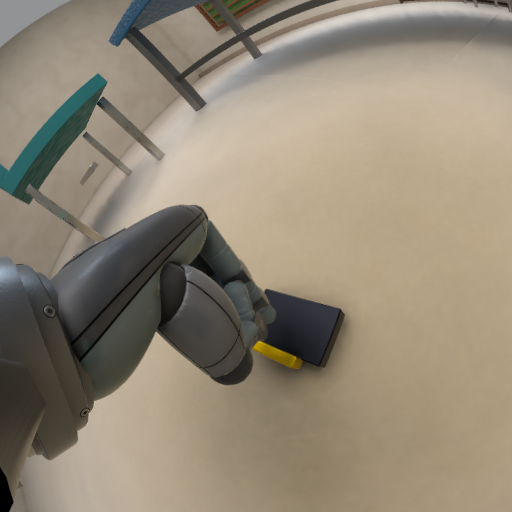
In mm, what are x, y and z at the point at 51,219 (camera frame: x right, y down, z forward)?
(-2400, -428, 1937)

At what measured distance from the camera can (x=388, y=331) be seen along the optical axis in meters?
0.19

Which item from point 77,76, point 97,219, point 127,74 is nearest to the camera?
point 97,219

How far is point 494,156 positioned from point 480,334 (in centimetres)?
25.4

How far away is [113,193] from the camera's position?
4.405 feet

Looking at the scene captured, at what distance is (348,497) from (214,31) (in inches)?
162.14

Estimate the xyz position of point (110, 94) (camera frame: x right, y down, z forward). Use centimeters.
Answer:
(-193.7, -215.0, 210.8)

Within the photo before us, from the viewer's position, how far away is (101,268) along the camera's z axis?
0.06m

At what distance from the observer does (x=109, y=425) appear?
32.2 centimetres

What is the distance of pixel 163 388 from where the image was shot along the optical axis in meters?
0.30

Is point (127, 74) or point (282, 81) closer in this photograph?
point (282, 81)

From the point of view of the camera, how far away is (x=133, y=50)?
208.3 centimetres

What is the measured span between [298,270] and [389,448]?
22.6 cm

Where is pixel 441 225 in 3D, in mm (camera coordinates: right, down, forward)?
(210, -34, 201)

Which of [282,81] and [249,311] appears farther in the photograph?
[282,81]

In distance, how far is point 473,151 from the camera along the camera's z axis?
202 millimetres

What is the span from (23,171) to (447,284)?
44.18 inches

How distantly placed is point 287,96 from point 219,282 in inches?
26.18

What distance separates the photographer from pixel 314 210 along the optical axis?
1.031 ft

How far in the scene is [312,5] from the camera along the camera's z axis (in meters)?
0.44

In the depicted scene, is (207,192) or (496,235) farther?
(207,192)

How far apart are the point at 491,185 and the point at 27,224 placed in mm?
3301

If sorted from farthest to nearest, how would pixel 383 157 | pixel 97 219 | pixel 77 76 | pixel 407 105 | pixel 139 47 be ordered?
pixel 77 76, pixel 97 219, pixel 139 47, pixel 407 105, pixel 383 157
